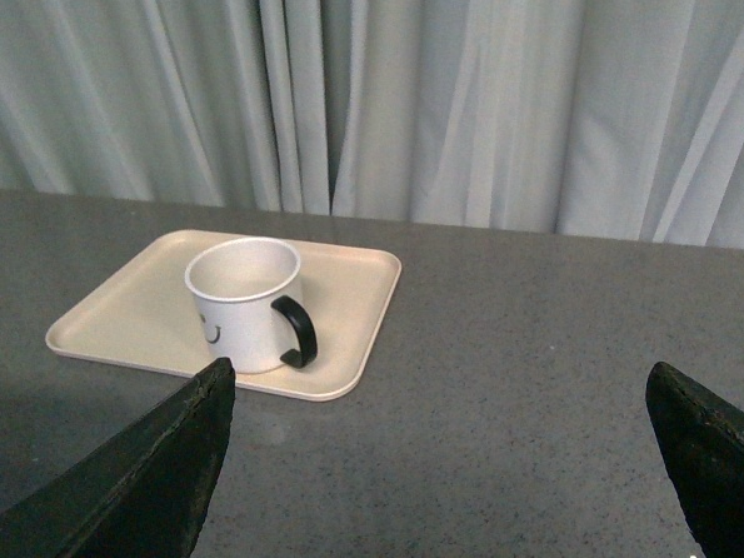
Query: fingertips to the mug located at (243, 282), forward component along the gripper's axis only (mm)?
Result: Roughly 314 millimetres
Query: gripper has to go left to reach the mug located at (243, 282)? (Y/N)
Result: Y
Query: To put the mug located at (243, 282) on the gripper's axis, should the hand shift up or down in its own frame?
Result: Down
